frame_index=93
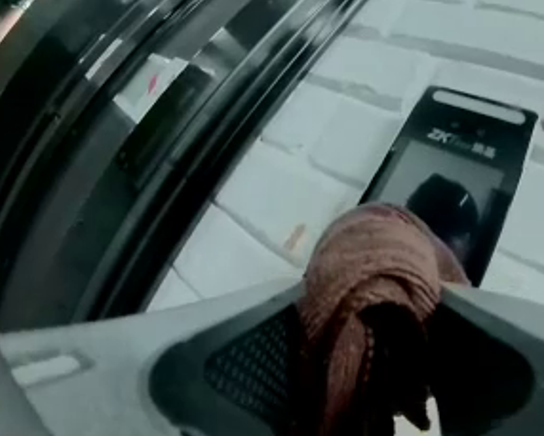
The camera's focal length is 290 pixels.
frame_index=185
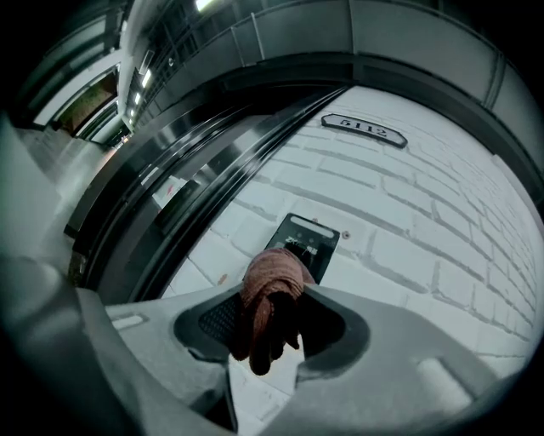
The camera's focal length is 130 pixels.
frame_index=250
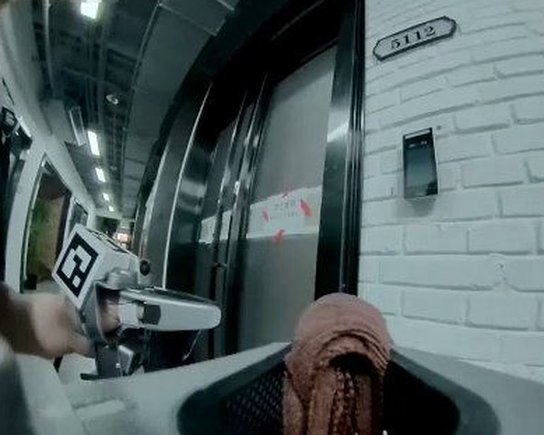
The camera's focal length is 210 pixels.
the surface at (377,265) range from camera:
0.405 meters.
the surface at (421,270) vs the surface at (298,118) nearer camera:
The surface at (421,270).
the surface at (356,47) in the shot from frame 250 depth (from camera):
0.586 meters.
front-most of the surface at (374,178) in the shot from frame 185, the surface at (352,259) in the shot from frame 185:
The surface at (352,259) in the shot from frame 185.
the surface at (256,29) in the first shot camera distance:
0.221 meters.
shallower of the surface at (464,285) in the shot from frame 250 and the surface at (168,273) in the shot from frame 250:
The surface at (464,285) in the shot from frame 250.
